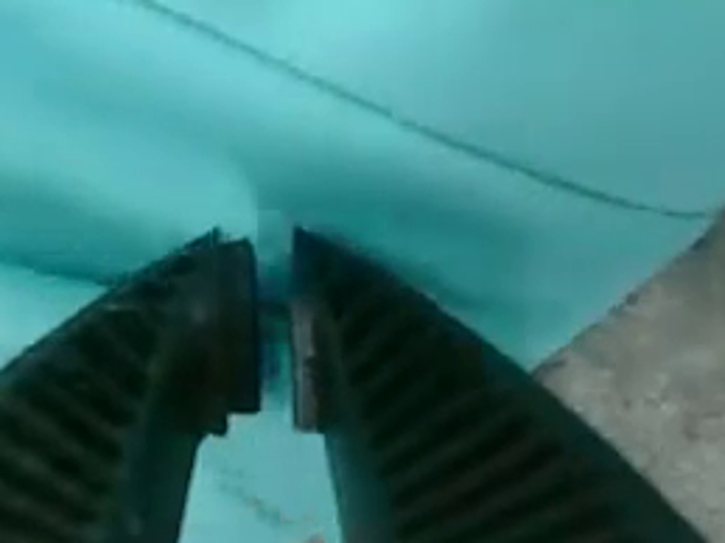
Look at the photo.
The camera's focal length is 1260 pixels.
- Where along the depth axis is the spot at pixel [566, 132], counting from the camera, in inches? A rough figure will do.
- It's roughly 5in from the lens.
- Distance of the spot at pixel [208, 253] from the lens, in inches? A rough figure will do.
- I'd say 5in.
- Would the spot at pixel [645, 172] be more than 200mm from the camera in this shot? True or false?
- false
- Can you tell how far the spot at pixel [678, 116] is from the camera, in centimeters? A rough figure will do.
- Depth: 12cm.
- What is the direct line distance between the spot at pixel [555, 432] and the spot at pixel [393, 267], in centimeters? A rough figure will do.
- My estimate is 3cm.
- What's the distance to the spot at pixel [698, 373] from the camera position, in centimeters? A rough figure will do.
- I'd say 13cm.
